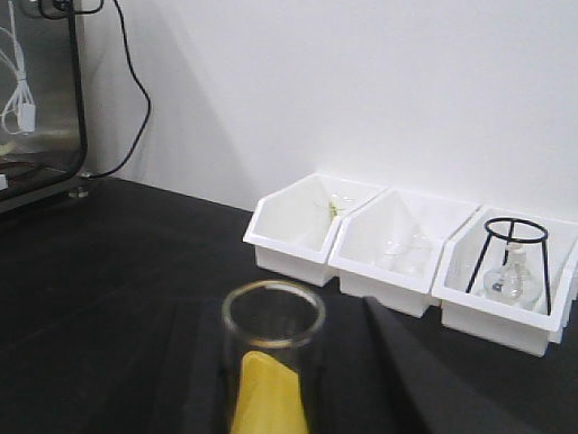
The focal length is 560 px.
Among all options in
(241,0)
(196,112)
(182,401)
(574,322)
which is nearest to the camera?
(182,401)

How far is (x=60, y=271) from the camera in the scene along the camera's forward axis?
91.2 cm

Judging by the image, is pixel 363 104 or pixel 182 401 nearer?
pixel 182 401

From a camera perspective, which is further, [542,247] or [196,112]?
[196,112]

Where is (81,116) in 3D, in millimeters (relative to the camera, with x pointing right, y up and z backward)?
(-446, 217, -1171)

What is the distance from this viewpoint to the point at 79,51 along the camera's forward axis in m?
1.131

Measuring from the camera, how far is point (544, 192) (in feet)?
2.790

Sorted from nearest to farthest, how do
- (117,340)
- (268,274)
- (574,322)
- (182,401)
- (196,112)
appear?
1. (182,401)
2. (117,340)
3. (574,322)
4. (268,274)
5. (196,112)

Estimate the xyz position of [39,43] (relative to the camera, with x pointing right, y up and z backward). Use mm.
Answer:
(-494, 346, -1075)

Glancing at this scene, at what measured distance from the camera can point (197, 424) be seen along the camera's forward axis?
7.8cm

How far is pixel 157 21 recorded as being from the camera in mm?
1147

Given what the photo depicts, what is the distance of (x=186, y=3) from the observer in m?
1.094

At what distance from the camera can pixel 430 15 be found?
2.799 ft

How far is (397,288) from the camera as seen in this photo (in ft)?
2.577

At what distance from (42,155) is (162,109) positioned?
0.270 metres

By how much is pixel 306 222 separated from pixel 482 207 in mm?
303

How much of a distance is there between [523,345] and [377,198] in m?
0.317

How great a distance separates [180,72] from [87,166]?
318 millimetres

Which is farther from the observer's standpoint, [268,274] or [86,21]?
[86,21]

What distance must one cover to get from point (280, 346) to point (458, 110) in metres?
0.844

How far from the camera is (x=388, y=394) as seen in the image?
88 millimetres

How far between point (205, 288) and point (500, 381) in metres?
0.428

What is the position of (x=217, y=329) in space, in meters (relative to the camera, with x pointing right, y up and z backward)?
(-0.013, -0.021, -0.102)
